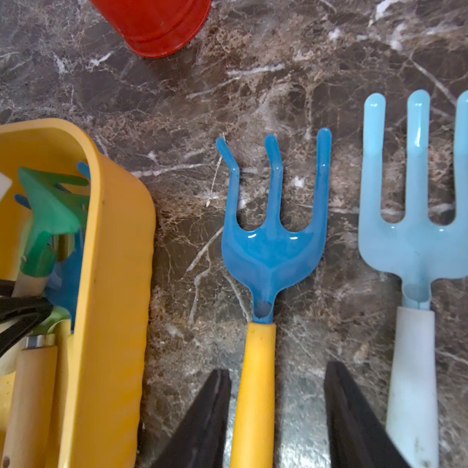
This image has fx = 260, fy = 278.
Input: Which of the red cup or the wooden handle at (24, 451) does not have the other one to its right, from the camera's view?
Output: the red cup
Input: Someone told to hand over the left one of the wooden handle and the red cup, as seen in this photo, gives the wooden handle. Was that wrong?
Output: no
Input: Scanning this photo from top to bottom, which do you reach first, the red cup or the wooden handle?
Output: the red cup
Input: If the picture were mirrored top-to-bottom, would the red cup then sit nearer the bottom edge than the wooden handle?
Output: yes
